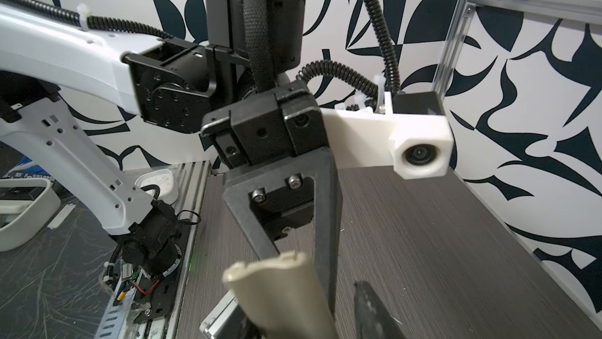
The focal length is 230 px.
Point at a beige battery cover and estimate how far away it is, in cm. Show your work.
Pixel: (275, 287)
Edges: (252, 321), (323, 294)
Size in the image = √((323 − 252)² + (321 − 294)²) = 76 px
Actual size ≈ 2.4 cm
Distance from the camera = focal length × actual size ÷ size in the image = 230 × 2.4 ÷ 76 = 7.3 cm
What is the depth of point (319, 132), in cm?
13.0
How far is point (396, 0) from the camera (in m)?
0.592
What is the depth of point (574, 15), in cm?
39.2
